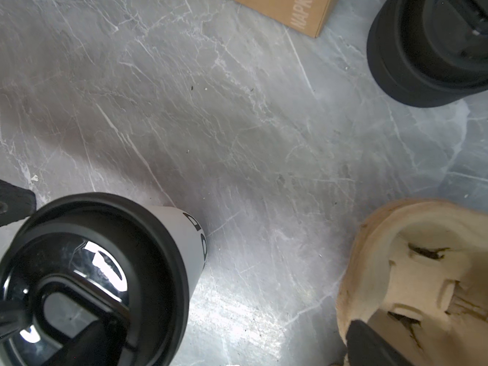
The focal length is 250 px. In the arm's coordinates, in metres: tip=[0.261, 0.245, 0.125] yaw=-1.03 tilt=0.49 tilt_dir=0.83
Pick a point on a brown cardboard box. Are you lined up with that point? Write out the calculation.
Brown cardboard box: pixel (298, 3)
Going straight down, the gripper lands at: (247, 259)
Gap right in the picture: about 0.036 m
Gap up in the picture: about 0.177 m
Picture right, in the arm's axes = (cos(yaw), sin(yaw)) = (cos(-1.03), sin(-1.03)) = (0.515, -0.857)
Picture up, in the arm's axes = (-sin(yaw), cos(yaw)) = (0.857, 0.515)
Move = gap right * picture right + gap up * picture up = 0.036 * (0.515, -0.857) + 0.177 * (0.857, 0.515) = (0.170, 0.060) m
Target = tip + move = (0.261, 0.245) + (0.170, 0.060) = (0.431, 0.305) m
Distance to move = sqrt(0.170^2 + 0.060^2) = 0.180 m
Lined up (within 0.02 m)? 0.180 >= 0.02, so no
